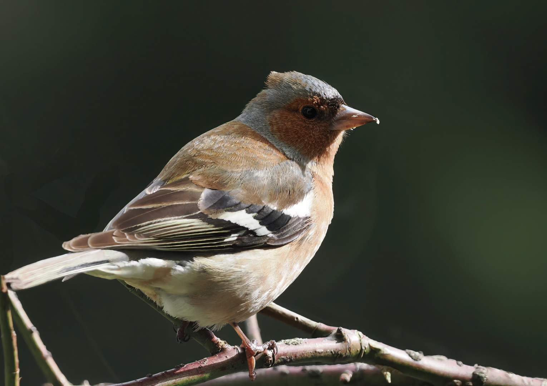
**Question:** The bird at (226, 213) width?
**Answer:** 59 mm

